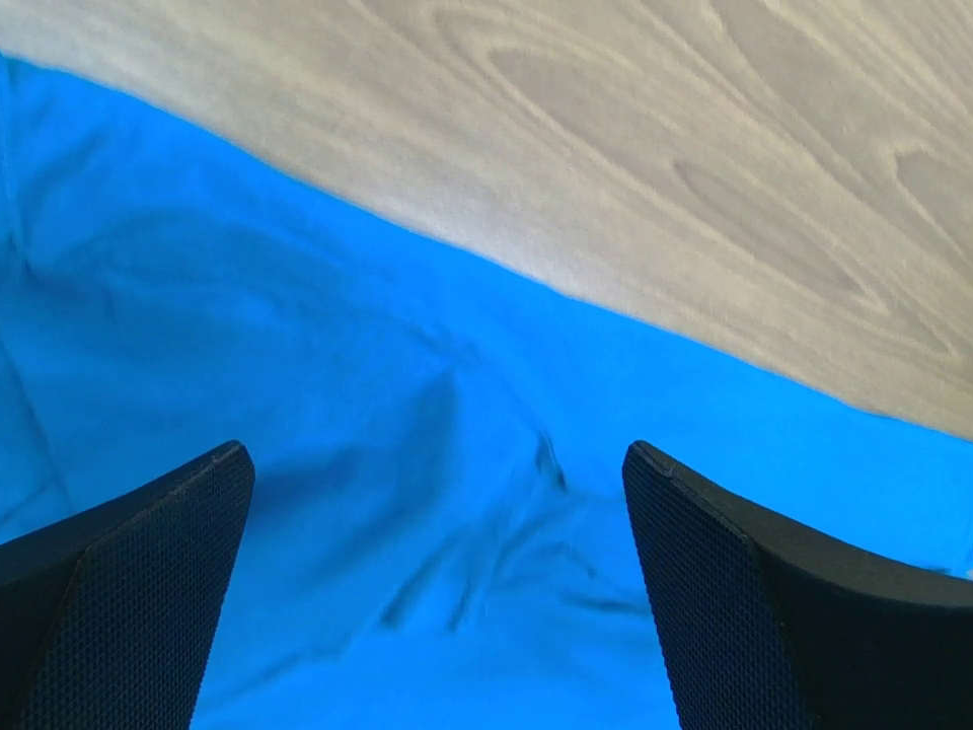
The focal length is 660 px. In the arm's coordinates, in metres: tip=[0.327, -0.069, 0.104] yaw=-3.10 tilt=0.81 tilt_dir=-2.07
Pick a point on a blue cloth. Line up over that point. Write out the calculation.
Blue cloth: pixel (104, 302)
Where the gripper would land: (324, 386)
Offset right in the image ≈ -0.064 m
Offset up in the image ≈ 0.032 m
Image right, in the arm's axes = (cos(yaw), sin(yaw)) = (cos(-3.10), sin(-3.10)) = (-0.999, -0.042)
Image up, in the arm's axes = (-sin(yaw), cos(yaw)) = (0.042, -0.999)
Move = offset right × image right + offset up × image up = -0.064 × (-0.999, -0.042) + 0.032 × (0.042, -0.999) = (0.065, -0.029) m
Target = tip + move = (0.327, -0.069) + (0.065, -0.029) = (0.392, -0.098) m
Distance to move = √(0.065² + (-0.029)²) = 0.071 m
Lined up to begin with (within 0.02 m)? 0.071 ≥ 0.02, so no
